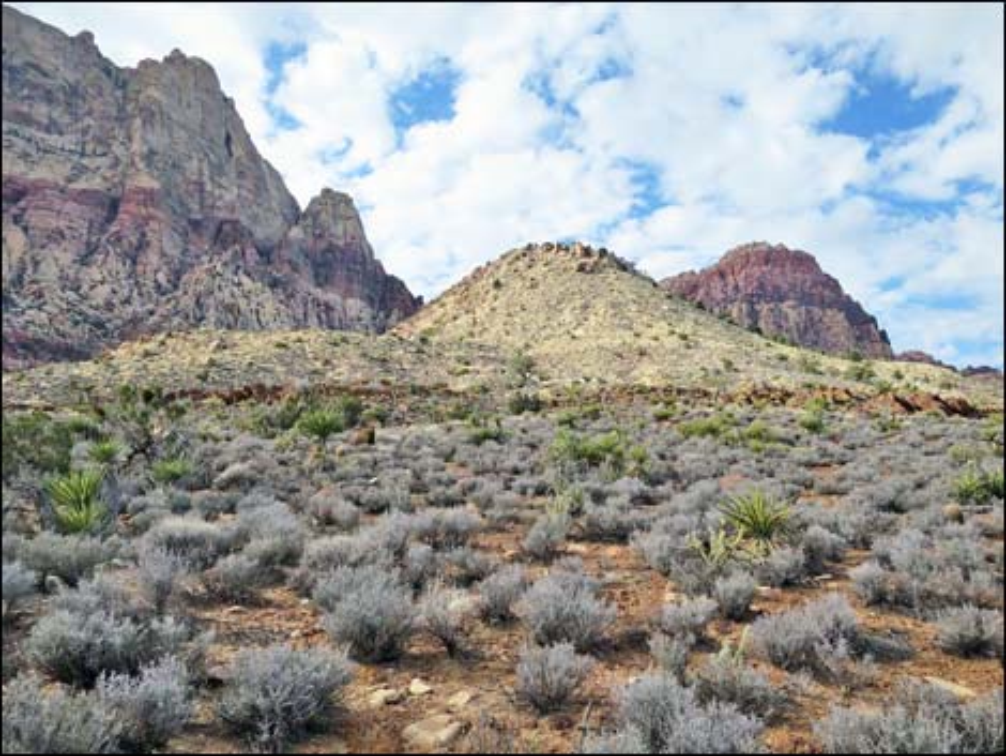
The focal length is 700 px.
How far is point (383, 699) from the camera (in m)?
4.891
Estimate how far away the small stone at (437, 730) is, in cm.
441.0
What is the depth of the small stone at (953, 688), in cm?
497.3
